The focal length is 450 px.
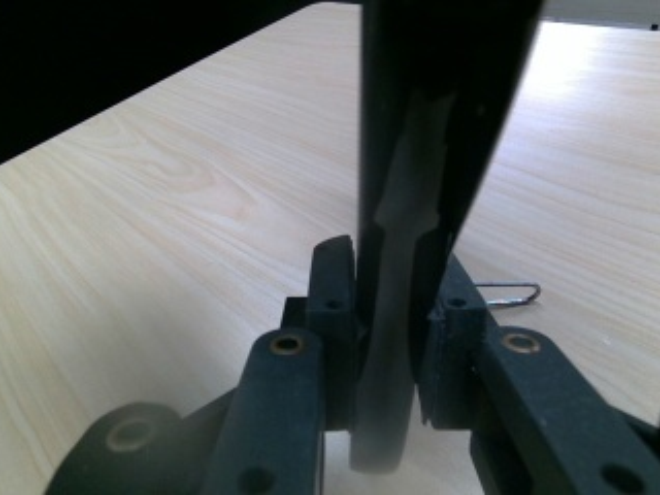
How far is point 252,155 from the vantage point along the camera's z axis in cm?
35.4

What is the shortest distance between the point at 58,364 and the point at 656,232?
0.320 metres

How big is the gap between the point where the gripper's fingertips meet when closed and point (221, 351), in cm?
13.8

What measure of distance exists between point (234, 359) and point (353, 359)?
154 mm

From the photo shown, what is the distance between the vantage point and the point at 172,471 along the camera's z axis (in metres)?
0.054

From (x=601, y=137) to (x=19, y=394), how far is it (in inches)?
14.56

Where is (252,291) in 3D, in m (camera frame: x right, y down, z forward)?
(-0.043, 0.025, 0.250)

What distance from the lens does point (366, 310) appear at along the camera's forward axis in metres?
0.077

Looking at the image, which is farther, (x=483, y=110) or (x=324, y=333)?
(x=324, y=333)

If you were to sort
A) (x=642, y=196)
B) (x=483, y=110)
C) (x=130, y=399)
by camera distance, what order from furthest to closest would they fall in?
(x=642, y=196) → (x=130, y=399) → (x=483, y=110)

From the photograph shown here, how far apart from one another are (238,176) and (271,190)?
3.7 cm

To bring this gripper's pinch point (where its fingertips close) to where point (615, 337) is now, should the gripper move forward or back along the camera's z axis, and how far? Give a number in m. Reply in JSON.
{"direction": "forward", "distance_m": 0.078}

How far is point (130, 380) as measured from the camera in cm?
22.4

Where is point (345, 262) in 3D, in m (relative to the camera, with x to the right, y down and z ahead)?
(0.003, 0.003, 0.095)

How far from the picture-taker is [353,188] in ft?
0.977

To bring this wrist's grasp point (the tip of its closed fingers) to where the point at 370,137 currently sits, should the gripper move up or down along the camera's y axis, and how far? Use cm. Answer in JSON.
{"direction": "up", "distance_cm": 2.0}

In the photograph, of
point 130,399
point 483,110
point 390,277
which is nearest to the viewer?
point 483,110

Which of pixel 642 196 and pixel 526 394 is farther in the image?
pixel 642 196

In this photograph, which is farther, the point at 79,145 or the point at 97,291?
the point at 79,145

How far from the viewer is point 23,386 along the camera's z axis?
0.236 m

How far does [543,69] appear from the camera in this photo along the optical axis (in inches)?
14.22

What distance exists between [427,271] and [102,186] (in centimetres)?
36.4

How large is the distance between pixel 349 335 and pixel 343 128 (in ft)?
0.978

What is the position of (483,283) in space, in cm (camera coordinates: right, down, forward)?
(7.7, 1.8, 22.3)

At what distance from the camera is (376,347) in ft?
0.260

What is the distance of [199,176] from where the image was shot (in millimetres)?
348

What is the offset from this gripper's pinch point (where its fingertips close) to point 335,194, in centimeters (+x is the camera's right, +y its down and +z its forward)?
(-0.8, -4.1, 18.5)
